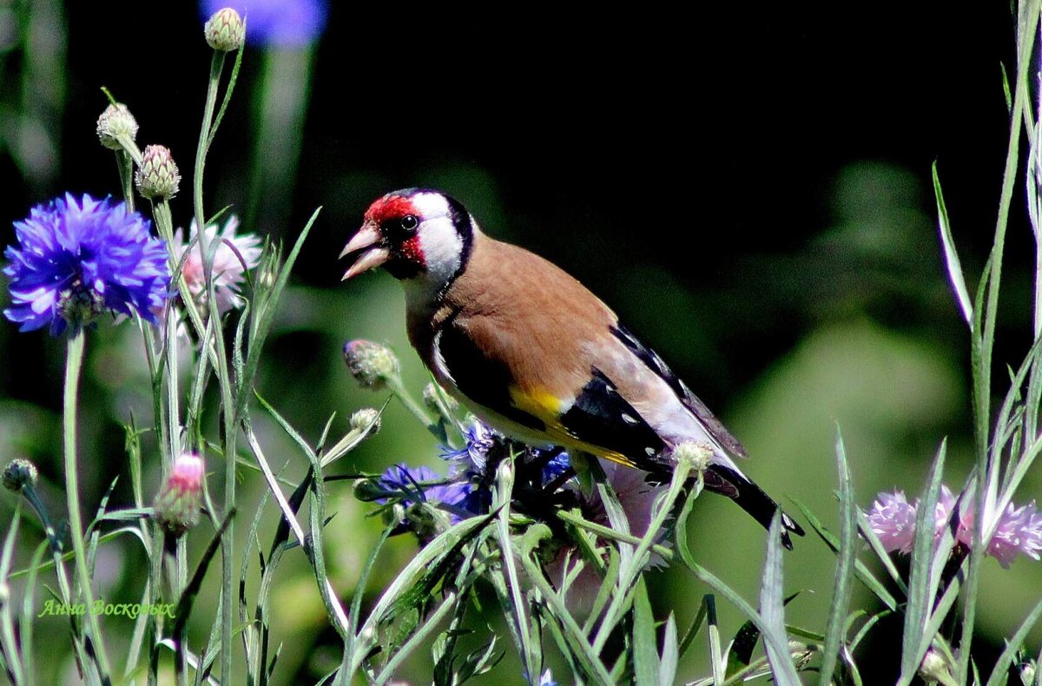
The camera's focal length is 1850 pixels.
What's the distance from my viewpoint to the green leaf at <840, 570> (cm)? Return JSON.
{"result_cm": 41.9}
I need the actual distance from the flower stalk at <74, 498> to the green stem at <218, 363>, not the on-screen one. (in cm) Return JSON.
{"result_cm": 4.9}
quick q: pixel <465, 478> farther from cam than the green stem at <218, 363>? Return JSON.
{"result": true}
what is distance of the flower stalk at <74, 498> to the camera
(in cm) Return JSON.
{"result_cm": 42.9}
